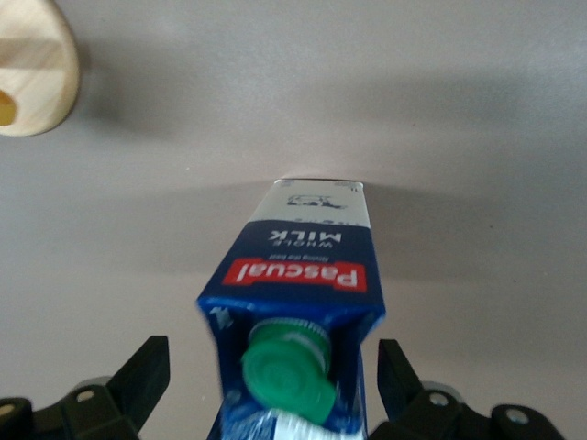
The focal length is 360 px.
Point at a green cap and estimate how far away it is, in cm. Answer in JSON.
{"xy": [286, 359], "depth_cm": 12.0}
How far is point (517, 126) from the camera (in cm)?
27.2
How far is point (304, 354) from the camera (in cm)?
11.9
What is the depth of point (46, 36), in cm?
27.6
